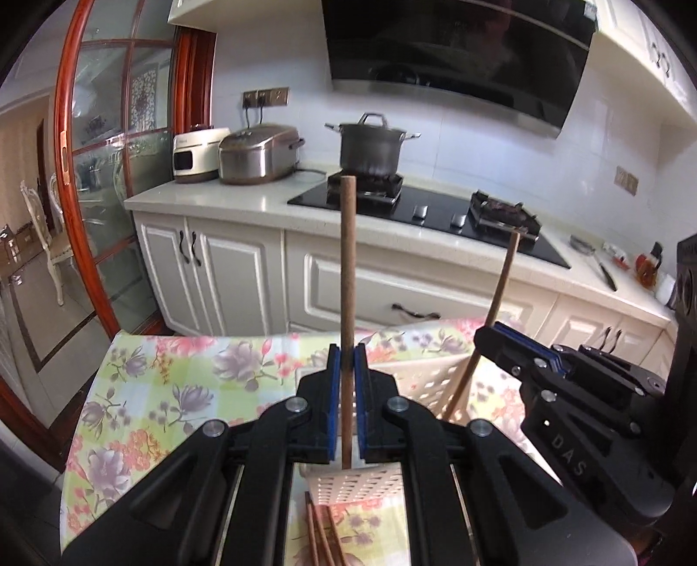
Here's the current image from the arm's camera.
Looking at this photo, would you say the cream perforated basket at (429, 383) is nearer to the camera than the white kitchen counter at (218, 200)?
yes

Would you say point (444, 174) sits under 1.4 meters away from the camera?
yes

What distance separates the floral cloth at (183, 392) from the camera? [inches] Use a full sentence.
The floral cloth at (183, 392) sits 11.8 inches from the camera.

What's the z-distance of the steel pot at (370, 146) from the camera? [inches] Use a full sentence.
The depth of the steel pot at (370, 146) is 27.5 inches.

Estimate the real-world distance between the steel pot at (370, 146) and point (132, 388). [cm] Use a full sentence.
Taking depth into account, the steel pot at (370, 146) and point (132, 388) are 79.2 centimeters apart.

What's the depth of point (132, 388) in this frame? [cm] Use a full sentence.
In this image, the depth of point (132, 388) is roughly 28.1 centimeters.

